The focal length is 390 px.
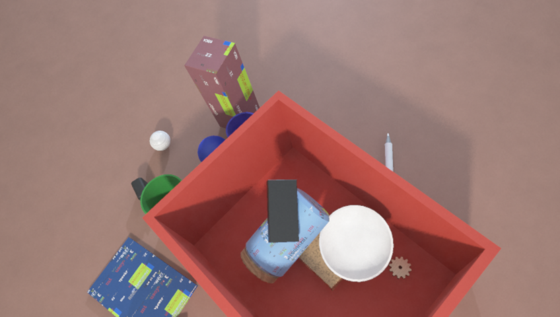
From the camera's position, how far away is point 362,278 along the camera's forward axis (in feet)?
2.01

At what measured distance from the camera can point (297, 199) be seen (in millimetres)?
594

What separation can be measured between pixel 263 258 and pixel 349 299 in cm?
16.6

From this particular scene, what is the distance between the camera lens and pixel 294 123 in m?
0.68

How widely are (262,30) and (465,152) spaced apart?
0.55 m

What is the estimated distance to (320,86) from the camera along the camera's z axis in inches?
33.90

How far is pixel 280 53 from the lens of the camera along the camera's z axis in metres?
0.92

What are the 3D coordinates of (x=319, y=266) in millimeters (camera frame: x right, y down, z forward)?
(67, 180, 653)

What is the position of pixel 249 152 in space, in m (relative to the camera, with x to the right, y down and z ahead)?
(-0.054, -0.011, 0.685)

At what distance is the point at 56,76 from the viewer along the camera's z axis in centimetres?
102.3

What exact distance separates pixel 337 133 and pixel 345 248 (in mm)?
196

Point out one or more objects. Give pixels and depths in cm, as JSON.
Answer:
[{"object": "ball", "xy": [160, 140], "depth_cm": 82.2}, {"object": "bowl", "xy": [356, 243], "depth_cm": 64.8}, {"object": "gear", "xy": [398, 271], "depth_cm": 64.8}, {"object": "book", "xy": [141, 284], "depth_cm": 71.6}]

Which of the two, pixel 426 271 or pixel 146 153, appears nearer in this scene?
pixel 426 271

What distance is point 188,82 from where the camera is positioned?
0.93m

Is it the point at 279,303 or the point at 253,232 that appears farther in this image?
the point at 253,232

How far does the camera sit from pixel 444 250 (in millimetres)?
600

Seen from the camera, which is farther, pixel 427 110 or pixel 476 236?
pixel 427 110

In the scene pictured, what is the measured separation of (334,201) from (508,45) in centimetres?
50.5
